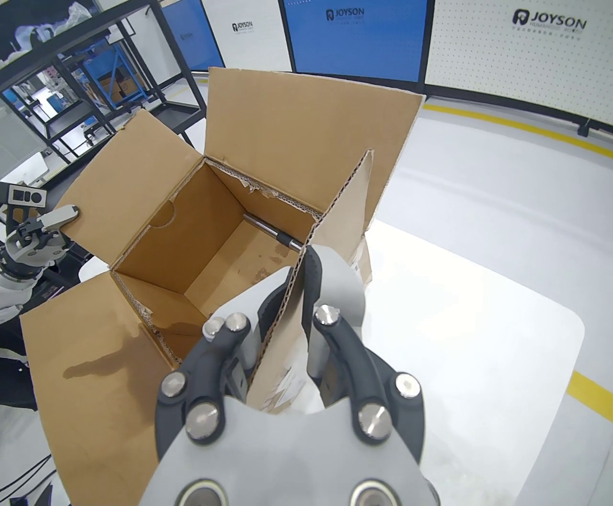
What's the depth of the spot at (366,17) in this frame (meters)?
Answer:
~1.645 meters.
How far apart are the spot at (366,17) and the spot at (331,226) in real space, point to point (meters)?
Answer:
~2.451 meters.
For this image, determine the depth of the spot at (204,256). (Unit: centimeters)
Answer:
~46.9 centimeters.
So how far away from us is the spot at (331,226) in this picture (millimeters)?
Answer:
~128 millimeters.
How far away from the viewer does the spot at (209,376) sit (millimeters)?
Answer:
~68 millimeters.
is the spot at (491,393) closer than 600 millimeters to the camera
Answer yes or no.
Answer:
Yes.
